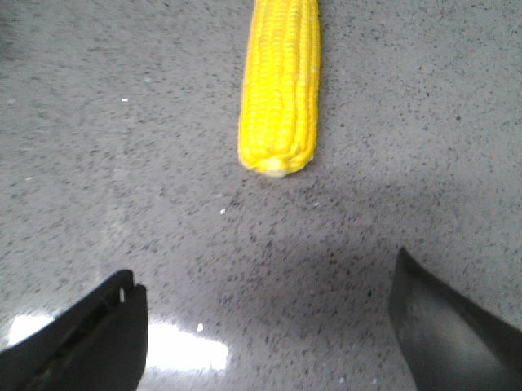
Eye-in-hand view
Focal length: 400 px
Determine the axial distance between the fingertips and the corn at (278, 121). 13.6 cm
How far above or below the gripper's pointing line does the corn sit in the in-hand camera? Up 2.4 cm
What lateral offset do the fingertips have to make up to be aligned with the corn? Right 0.8 cm
